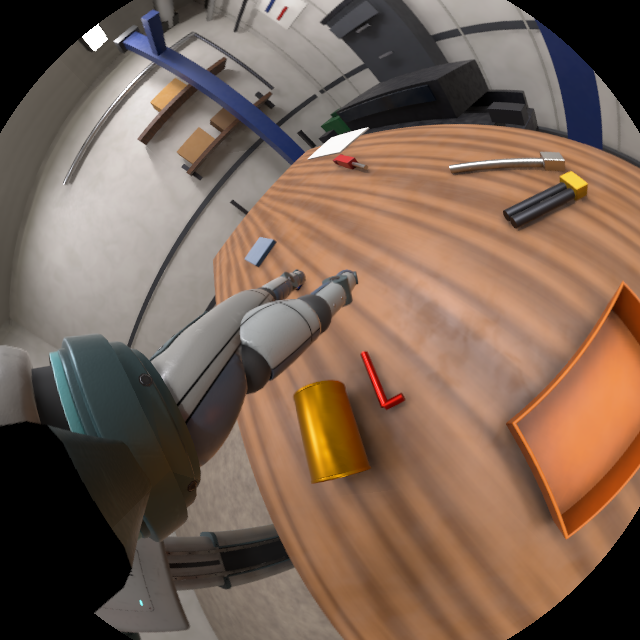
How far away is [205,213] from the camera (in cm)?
267.1

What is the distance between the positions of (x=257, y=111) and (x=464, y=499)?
2.795 meters

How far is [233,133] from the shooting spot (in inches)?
85.95

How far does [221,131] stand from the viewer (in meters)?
1.980

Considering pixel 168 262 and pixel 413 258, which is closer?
pixel 413 258

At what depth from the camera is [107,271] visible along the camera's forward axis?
226.5 centimetres

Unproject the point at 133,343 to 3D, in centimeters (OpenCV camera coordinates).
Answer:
(-336.0, 42.3, 302.5)

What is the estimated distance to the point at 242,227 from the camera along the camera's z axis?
100.2cm

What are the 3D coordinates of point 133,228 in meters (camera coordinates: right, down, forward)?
(-2.673, -1.311, 2.220)

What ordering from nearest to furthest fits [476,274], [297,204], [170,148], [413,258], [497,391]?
1. [497,391]
2. [476,274]
3. [413,258]
4. [297,204]
5. [170,148]

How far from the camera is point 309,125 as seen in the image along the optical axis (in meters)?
2.524

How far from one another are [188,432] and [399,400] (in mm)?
203

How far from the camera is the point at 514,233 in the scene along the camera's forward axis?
18.5 cm

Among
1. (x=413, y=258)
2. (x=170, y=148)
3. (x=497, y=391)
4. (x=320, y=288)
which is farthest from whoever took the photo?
(x=170, y=148)

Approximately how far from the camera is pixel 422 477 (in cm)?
15.9

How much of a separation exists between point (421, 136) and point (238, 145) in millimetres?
3108

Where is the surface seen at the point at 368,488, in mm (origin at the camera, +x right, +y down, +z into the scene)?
(51, 178, 185)

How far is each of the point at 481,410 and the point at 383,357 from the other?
0.412ft

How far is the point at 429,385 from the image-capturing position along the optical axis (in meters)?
0.199

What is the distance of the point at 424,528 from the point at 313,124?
4.037 metres

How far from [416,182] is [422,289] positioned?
0.241 m

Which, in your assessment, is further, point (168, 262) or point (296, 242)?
point (168, 262)

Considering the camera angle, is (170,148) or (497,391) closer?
(497,391)
